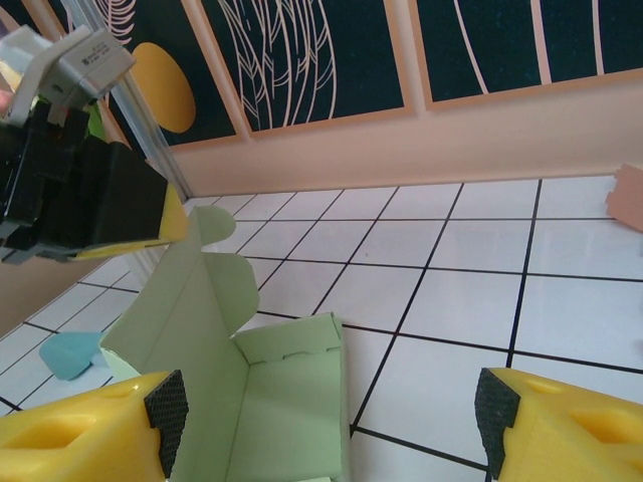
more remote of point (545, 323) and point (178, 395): Point (545, 323).
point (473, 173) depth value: 598 mm.
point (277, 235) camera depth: 619 mm.
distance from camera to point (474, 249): 444 mm.
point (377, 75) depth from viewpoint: 586 mm.
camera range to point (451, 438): 278 mm.
